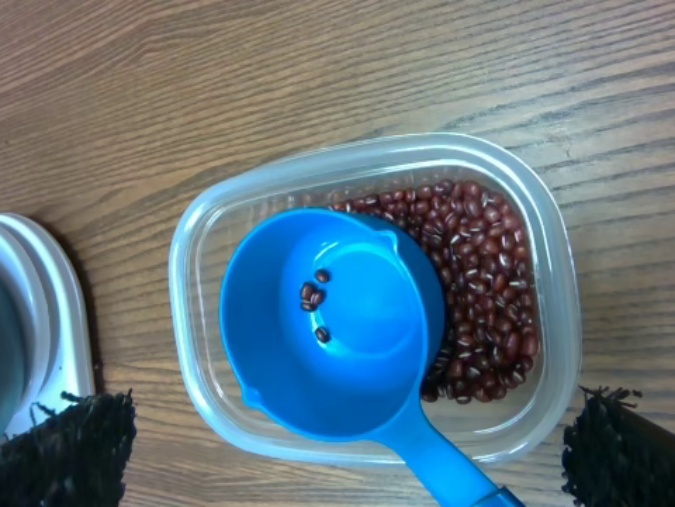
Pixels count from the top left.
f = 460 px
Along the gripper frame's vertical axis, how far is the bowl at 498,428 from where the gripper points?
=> Down by 50 mm.
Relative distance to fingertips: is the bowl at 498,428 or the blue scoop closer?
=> The bowl.
